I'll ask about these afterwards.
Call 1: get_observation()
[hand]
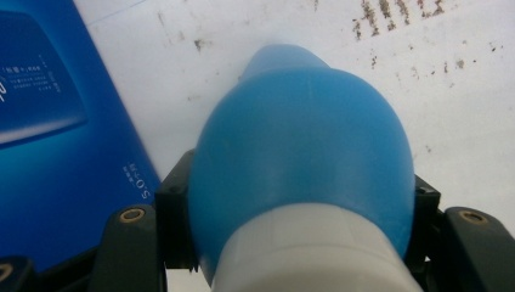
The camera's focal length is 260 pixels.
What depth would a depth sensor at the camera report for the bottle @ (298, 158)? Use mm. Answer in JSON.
{"answer_mm": 66}

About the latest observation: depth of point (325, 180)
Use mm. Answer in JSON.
{"answer_mm": 64}

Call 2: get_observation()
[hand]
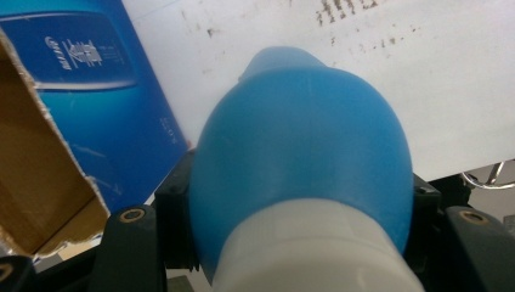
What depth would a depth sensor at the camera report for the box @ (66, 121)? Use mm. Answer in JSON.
{"answer_mm": 165}

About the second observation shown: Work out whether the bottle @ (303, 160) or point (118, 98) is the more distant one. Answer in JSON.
{"answer": "point (118, 98)"}

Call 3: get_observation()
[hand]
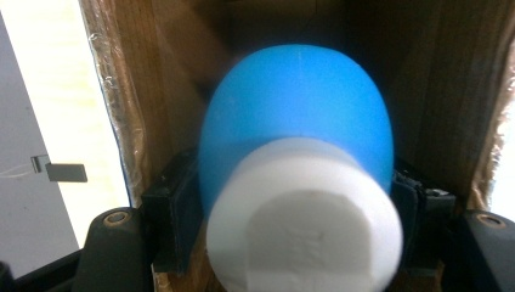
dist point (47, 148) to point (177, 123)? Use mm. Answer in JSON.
{"answer_mm": 278}

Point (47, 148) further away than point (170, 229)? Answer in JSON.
{"answer": true}

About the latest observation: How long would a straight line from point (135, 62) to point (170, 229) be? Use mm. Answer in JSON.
{"answer_mm": 47}

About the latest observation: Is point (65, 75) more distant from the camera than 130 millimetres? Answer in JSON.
{"answer": true}

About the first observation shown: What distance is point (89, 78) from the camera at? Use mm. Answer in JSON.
{"answer_mm": 186}

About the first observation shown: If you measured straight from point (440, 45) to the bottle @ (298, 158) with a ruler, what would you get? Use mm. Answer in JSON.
{"answer_mm": 191}

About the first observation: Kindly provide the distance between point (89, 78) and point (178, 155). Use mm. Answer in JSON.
{"answer_mm": 89}

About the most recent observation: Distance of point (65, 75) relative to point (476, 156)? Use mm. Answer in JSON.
{"answer_mm": 315}

